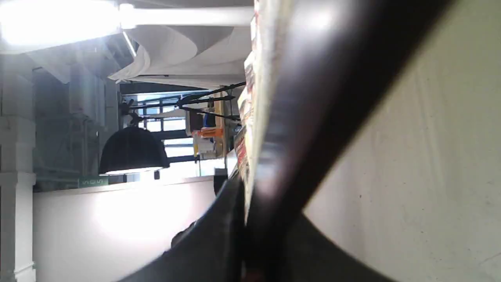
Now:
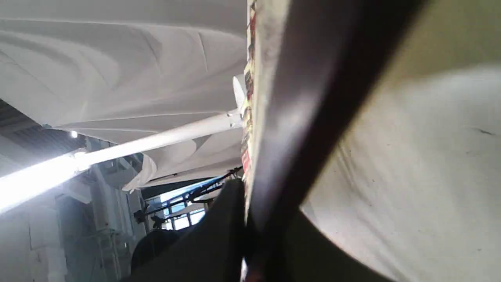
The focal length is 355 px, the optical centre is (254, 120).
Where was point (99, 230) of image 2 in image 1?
[72, 113]
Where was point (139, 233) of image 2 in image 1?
[111, 125]
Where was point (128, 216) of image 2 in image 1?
[103, 106]
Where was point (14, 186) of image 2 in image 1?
[57, 16]
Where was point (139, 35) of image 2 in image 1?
out of view
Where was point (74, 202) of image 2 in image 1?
[51, 79]
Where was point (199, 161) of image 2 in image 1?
[194, 69]
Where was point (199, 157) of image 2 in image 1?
[195, 64]
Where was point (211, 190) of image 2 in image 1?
[200, 101]
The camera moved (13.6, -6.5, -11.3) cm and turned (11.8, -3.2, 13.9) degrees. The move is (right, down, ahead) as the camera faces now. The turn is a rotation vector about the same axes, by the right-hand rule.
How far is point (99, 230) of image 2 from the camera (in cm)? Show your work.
In image 1: (72, 113)
Lens distortion: small
Without the rotation = (72, 113) rotated by (-11.8, 3.2, -13.9) degrees = (104, 228)
Shift in x = 104 - 99 = 5 px, too small to triangulate
Depth ≈ 535.3 cm
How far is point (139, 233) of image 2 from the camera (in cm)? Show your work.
In image 1: (111, 125)
Lens distortion: small
Without the rotation = (111, 125) rotated by (-11.8, 3.2, -13.9) degrees = (143, 231)
Shift in x = 143 - 139 = 4 px, too small to triangulate
Depth ≈ 627.6 cm
